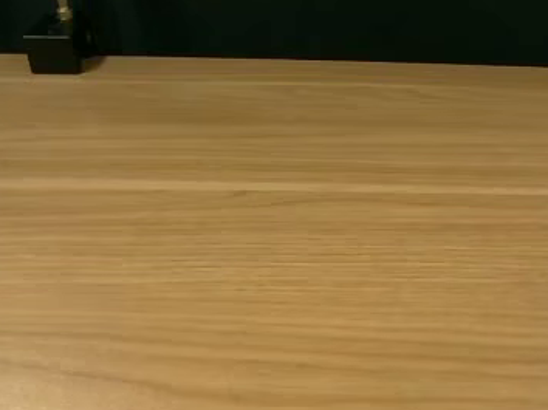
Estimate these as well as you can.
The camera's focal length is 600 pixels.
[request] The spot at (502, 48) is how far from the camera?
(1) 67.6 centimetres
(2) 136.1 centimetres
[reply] (1) 67.6 centimetres
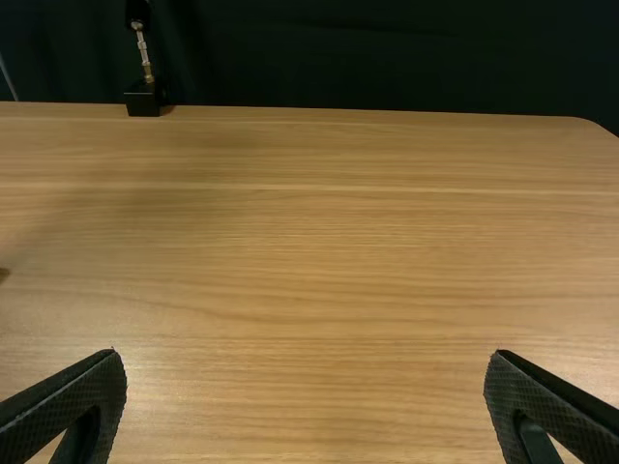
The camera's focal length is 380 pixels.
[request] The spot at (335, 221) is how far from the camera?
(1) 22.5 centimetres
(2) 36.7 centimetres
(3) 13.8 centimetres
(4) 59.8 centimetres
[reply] (2) 36.7 centimetres
